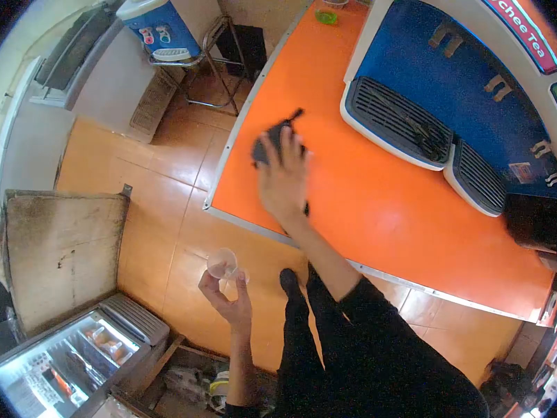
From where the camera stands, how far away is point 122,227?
121.9 centimetres

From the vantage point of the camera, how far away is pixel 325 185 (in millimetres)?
412

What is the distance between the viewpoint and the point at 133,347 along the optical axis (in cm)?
87.2

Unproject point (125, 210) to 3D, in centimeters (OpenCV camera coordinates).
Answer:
(-108.9, -0.1, 124.8)

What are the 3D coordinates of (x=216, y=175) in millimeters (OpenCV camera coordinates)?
(-128, -71, 429)

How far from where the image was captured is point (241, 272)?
38.4 cm

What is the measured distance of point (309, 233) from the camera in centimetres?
37.1

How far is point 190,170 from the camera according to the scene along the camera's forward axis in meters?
1.251

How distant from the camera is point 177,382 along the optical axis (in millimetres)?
969

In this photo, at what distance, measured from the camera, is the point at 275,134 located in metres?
0.409

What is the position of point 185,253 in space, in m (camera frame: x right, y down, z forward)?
(-0.601, 0.281, 1.264)

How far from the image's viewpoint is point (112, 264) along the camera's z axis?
1159 millimetres
